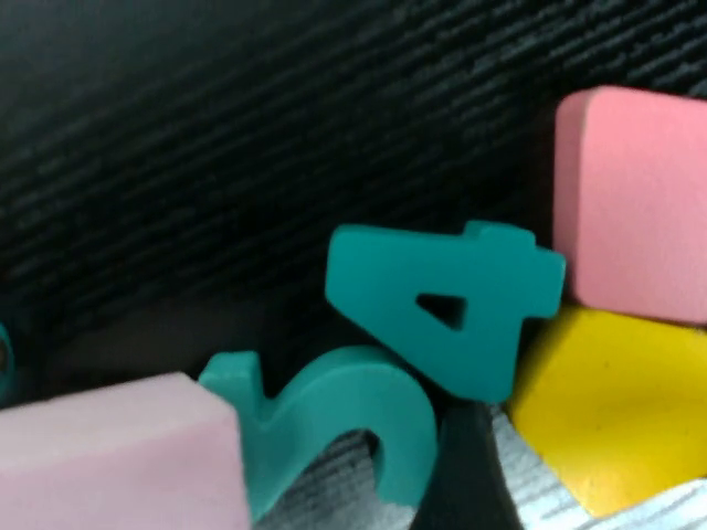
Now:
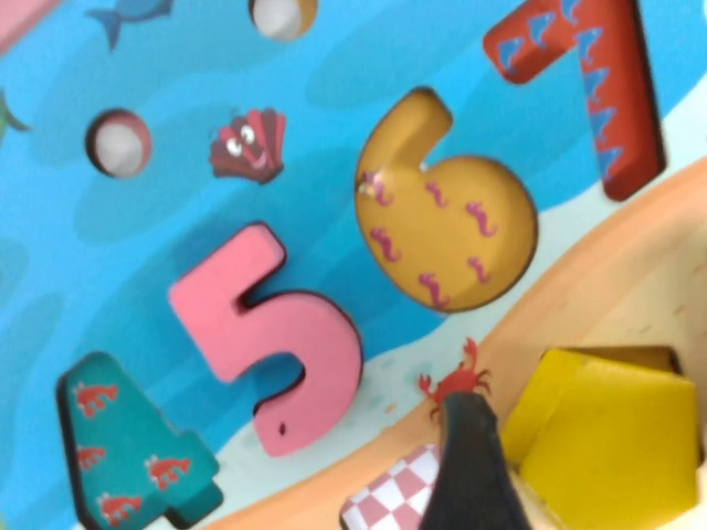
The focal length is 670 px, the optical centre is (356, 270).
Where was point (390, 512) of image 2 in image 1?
out of view
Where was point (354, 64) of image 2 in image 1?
out of view
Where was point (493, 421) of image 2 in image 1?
on the gripper
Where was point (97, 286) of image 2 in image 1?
out of view
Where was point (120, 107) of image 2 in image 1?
out of view
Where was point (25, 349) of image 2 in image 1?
out of view
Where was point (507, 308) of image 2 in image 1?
out of view
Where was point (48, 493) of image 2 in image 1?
out of view
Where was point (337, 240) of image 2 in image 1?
out of view
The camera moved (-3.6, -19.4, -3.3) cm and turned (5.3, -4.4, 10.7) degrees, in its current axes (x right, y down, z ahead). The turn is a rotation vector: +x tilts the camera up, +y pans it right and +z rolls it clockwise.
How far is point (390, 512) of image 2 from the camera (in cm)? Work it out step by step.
Same point in image 1: out of view, so can't triangulate
Depth by eye ≈ 11.8 cm
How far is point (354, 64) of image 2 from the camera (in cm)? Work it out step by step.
Same point in image 1: out of view, so can't triangulate
Depth by eye ≈ 11.0 cm
